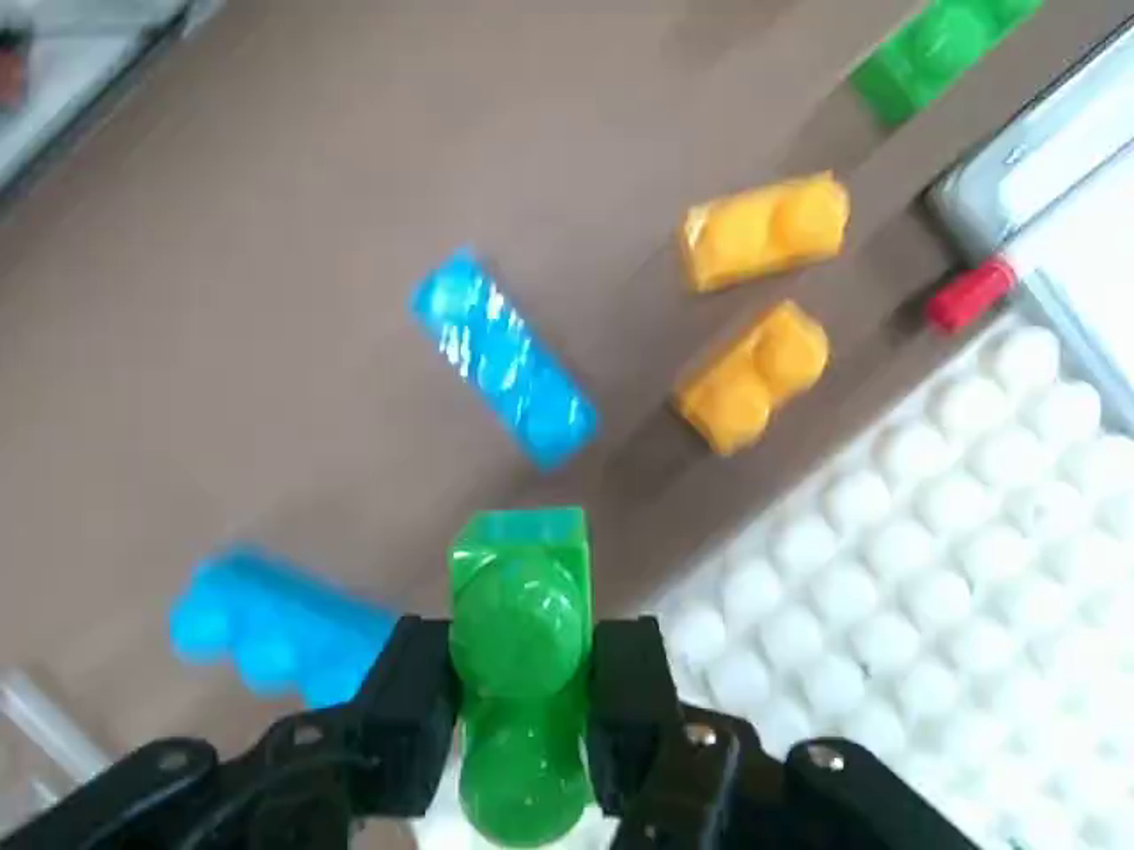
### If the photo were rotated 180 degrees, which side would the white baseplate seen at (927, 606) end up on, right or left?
left

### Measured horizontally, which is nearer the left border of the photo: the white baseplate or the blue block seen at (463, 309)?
the blue block

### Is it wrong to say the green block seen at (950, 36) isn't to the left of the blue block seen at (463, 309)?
no

